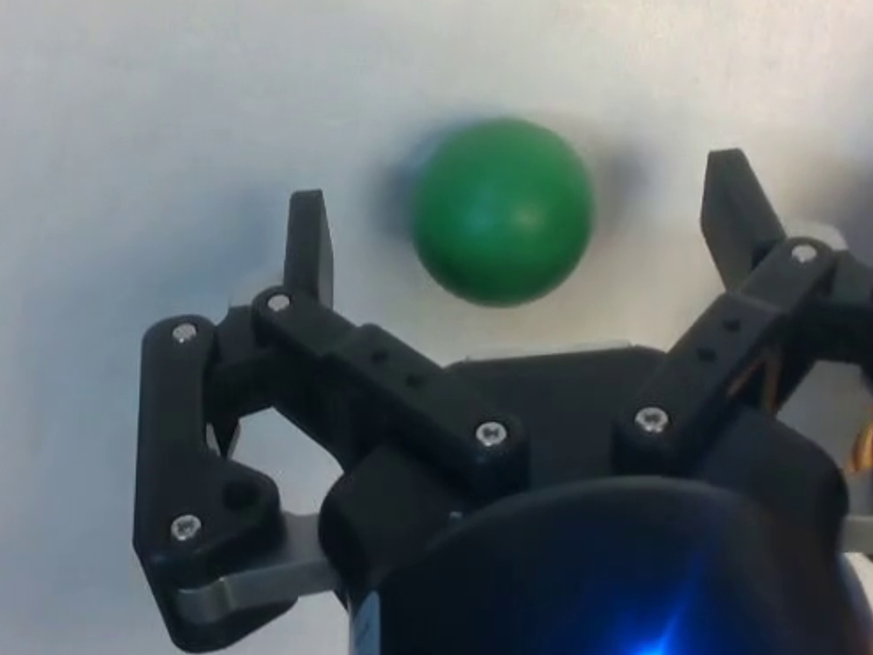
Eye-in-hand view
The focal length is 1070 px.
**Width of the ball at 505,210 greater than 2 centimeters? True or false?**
true

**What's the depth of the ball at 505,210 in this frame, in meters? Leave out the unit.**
0.233

